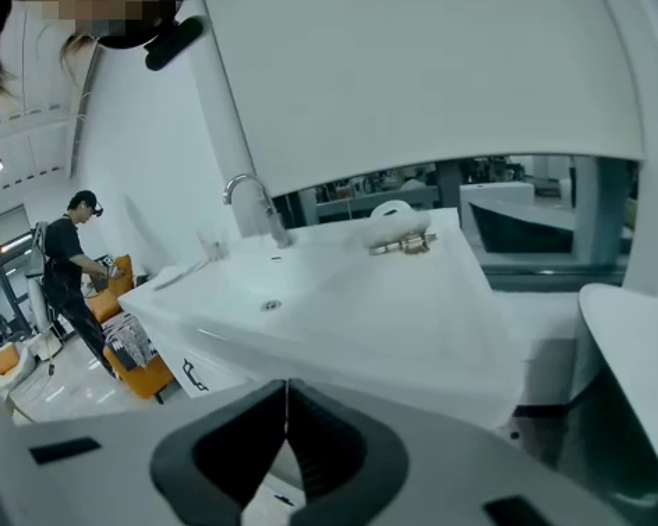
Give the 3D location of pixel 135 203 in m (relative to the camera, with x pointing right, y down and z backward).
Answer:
(-1.407, -0.473, -1.137)

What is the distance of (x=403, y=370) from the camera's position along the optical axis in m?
0.160

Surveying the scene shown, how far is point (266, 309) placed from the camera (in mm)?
589

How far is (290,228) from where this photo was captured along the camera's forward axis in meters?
1.134

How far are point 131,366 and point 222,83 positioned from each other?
147.3cm

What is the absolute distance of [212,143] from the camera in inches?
27.62

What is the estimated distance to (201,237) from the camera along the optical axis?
0.749 meters

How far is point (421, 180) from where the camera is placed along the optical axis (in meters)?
1.235

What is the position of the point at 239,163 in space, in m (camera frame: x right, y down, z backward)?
(-0.382, -0.444, -0.824)

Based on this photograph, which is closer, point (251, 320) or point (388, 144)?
point (251, 320)

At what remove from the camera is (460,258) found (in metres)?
0.344

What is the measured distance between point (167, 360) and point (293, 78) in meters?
1.190

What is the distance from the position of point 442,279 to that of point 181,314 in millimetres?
449

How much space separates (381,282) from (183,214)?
1.076 meters

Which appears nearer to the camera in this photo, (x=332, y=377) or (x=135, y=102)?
(x=332, y=377)

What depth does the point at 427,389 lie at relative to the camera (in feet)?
0.468

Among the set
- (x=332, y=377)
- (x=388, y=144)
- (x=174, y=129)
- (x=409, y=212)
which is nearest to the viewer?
(x=332, y=377)

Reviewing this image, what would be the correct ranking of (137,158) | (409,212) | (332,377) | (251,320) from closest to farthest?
1. (332,377)
2. (409,212)
3. (251,320)
4. (137,158)

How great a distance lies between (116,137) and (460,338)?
2.099 meters

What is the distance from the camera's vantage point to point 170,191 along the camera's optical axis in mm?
913

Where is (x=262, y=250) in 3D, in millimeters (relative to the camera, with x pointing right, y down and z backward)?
(-233, -46, -718)

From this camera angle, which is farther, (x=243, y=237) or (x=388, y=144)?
(x=243, y=237)

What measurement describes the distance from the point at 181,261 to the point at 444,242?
1375 millimetres
